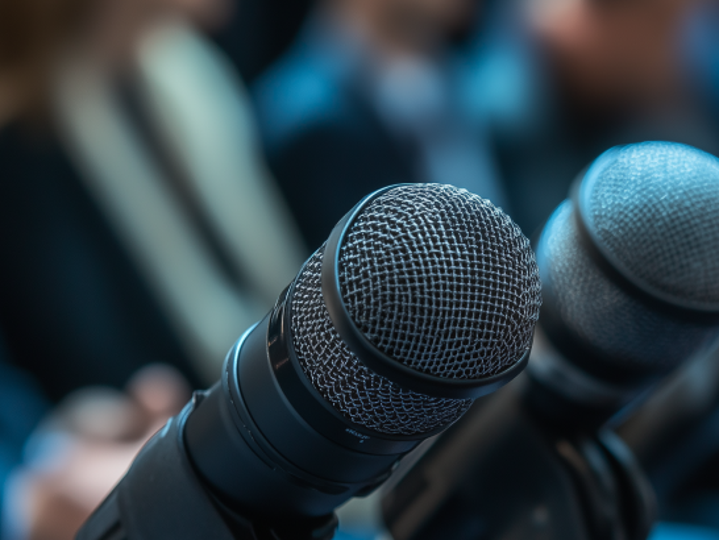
Edge to edge, the black plastic housing at (281, 433) spans 0.037 m.
The true width of the wire mesh windscreen at (420, 304) is 0.047 m.
Measured from the camera, the black plastic housing at (281, 433) is 0.203 m away.
